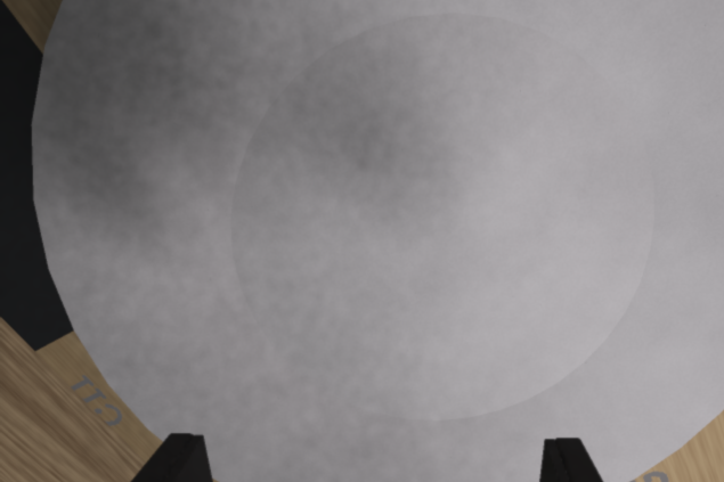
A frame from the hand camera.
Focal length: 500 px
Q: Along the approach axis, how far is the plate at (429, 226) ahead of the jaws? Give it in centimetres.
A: 8.8
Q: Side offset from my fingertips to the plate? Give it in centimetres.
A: 1.2 to the right
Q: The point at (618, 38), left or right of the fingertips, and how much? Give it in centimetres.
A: 6.8 to the right
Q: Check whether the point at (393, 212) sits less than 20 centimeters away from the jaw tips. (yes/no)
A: Yes.
